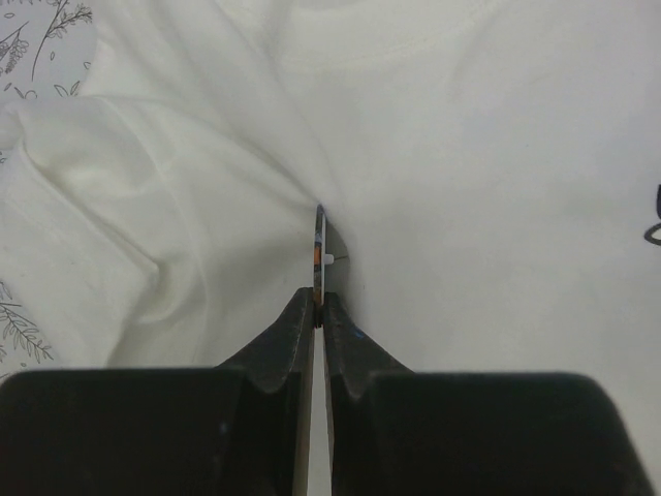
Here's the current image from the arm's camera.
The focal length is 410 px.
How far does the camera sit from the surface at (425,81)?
16.7 centimetres
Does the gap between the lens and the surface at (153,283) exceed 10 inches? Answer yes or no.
no
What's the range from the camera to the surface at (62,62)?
19.9 centimetres
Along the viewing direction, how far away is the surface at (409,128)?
16.8 centimetres
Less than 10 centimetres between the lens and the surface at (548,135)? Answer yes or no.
no
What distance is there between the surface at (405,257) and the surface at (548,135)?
7.3 centimetres
